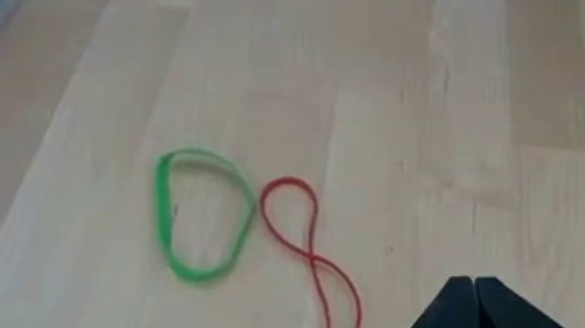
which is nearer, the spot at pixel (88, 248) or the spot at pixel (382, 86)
The spot at pixel (88, 248).

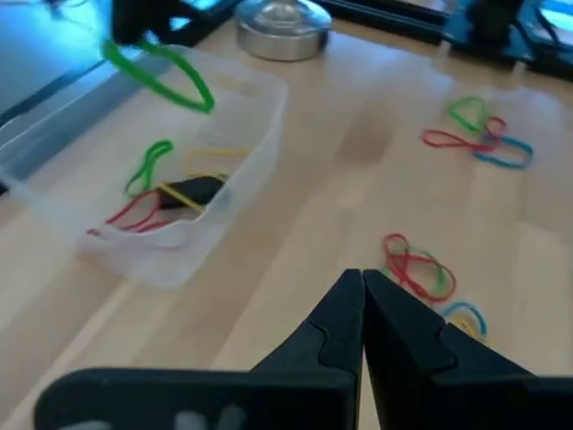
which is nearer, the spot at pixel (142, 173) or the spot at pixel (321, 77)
The spot at pixel (142, 173).

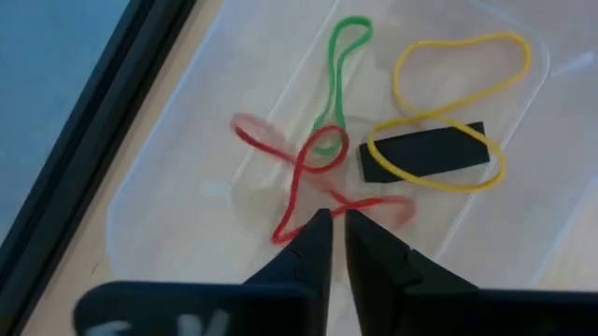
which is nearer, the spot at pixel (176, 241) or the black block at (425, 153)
The black block at (425, 153).

